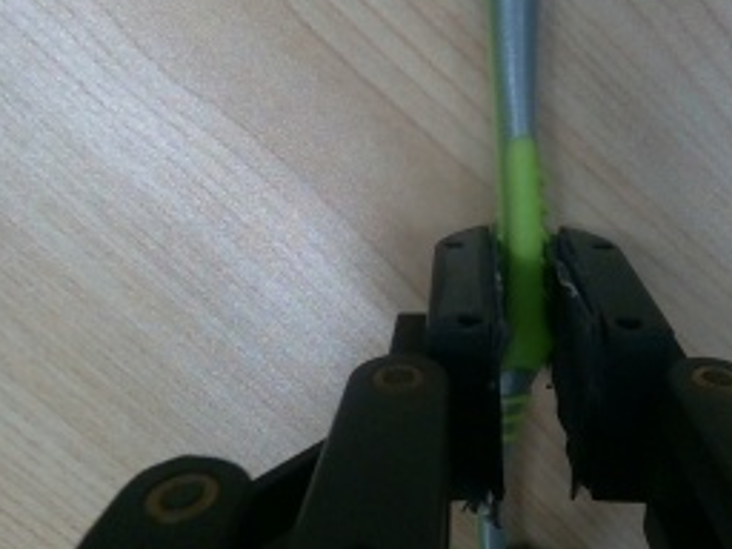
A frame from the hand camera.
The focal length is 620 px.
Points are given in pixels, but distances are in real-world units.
Input: Give an estimate of the distance between the spot at x=567, y=90 and the spot at x=398, y=1.
Output: 3.1 cm
Input: Work out how far the spot at x=613, y=38 is from the spot at x=315, y=295.
Output: 6.7 cm
Input: Could you estimate how far the spot at x=398, y=1 is from the camera?
Output: 9.9 cm
Input: The spot at x=161, y=310 to the spot at x=624, y=510, how far?
Output: 9.3 cm
Input: Please tell me the depth of the spot at x=567, y=90 as seen from the camera.
Output: 9.9 cm
Input: How far away from the viewer does the spot at x=613, y=38 sit?
Output: 9.6 cm
